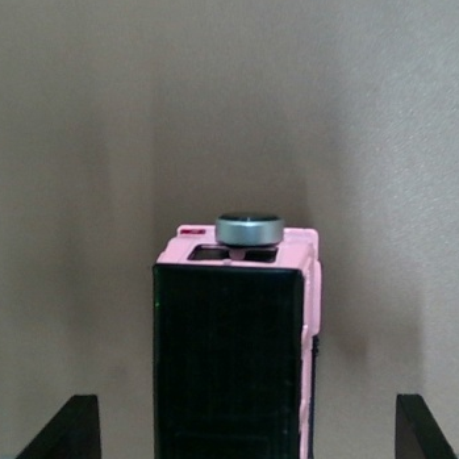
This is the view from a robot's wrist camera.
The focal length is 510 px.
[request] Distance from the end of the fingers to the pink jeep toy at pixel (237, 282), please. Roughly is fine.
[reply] approx 0.05 m
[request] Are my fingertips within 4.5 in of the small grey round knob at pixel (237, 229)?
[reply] Yes
